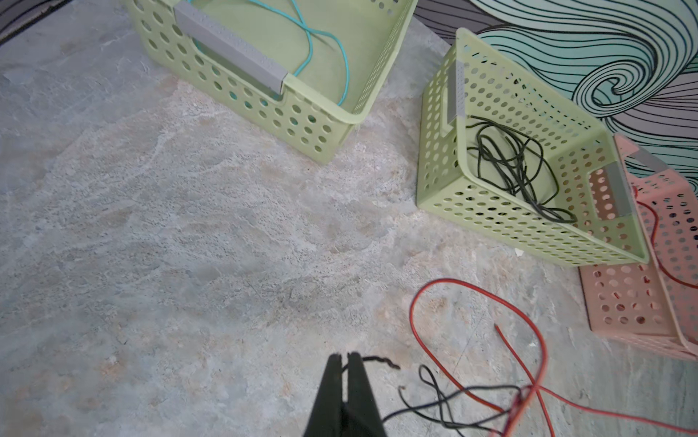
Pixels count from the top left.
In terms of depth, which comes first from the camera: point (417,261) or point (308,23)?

point (417,261)

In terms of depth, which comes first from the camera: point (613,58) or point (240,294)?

point (240,294)

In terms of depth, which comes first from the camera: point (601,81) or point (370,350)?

point (370,350)

